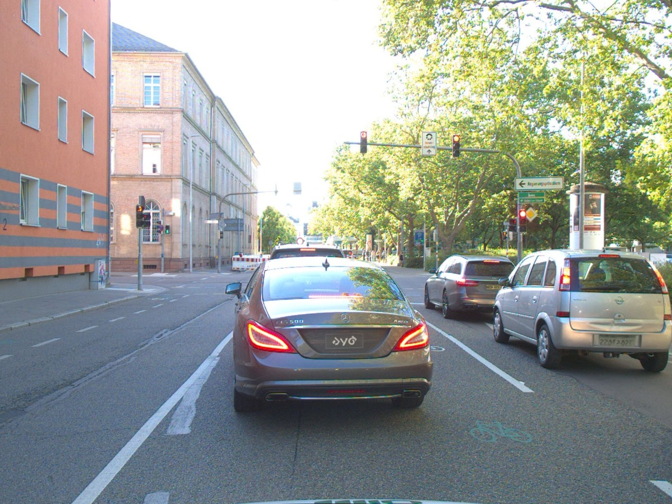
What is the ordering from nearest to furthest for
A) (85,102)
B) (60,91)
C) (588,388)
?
1. (588,388)
2. (60,91)
3. (85,102)

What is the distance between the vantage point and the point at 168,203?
44030 millimetres

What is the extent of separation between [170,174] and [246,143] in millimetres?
35367

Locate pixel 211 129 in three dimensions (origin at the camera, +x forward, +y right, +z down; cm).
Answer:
(5610, -1038, -966)

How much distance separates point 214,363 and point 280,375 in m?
4.05

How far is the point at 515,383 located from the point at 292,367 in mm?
3640

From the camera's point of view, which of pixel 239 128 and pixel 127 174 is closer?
pixel 127 174

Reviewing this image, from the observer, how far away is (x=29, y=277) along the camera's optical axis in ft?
66.0

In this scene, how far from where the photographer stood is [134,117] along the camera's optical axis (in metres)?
44.0

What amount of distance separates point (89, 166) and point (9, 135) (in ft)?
21.3

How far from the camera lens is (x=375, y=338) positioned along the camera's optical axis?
5.74 m

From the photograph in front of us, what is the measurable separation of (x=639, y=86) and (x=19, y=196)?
1753 cm

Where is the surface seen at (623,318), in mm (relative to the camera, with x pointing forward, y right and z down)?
(8972, 3790, 834)

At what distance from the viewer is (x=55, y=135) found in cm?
2158

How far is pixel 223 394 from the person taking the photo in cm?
736

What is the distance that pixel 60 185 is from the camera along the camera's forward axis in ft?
72.2

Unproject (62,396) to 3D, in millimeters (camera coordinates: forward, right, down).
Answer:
(7397, -2989, 1506)

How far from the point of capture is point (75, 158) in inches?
920

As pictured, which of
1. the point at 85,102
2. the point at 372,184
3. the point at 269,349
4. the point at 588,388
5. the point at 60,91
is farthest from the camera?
the point at 372,184

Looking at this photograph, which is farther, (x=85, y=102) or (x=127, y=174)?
(x=127, y=174)

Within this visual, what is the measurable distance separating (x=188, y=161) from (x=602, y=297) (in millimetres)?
40700

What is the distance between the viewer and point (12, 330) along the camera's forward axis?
13.5 m

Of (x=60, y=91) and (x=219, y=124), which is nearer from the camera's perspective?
(x=60, y=91)
